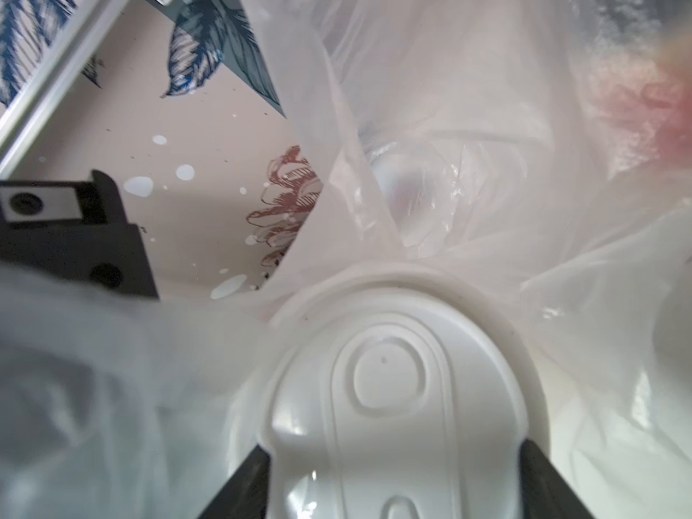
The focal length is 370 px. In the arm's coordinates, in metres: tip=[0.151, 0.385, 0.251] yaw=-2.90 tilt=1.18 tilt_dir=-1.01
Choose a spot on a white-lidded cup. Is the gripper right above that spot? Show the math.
White-lidded cup: pixel (395, 409)
Spot straight below the gripper: (397, 460)
Offset right in the picture ≈ 0.007 m
Offset up in the picture ≈ 0.009 m
Picture right, in the arm's axes = (cos(yaw), sin(yaw)) = (cos(-2.90), sin(-2.90)) = (-0.971, -0.239)
Picture up, in the arm's axes = (-sin(yaw), cos(yaw)) = (0.239, -0.971)
Move = offset right × picture right + offset up × picture up = 0.007 × (-0.971, -0.239) + 0.009 × (0.239, -0.971) = (-0.005, -0.010) m
Target = tip + move = (0.151, 0.385) + (-0.005, -0.010) = (0.146, 0.375) m
Length of the move = √((-0.005)² + (-0.010)²) = 0.011 m
Lined up (within 0.02 m)? 0.011 < 0.02, so yes
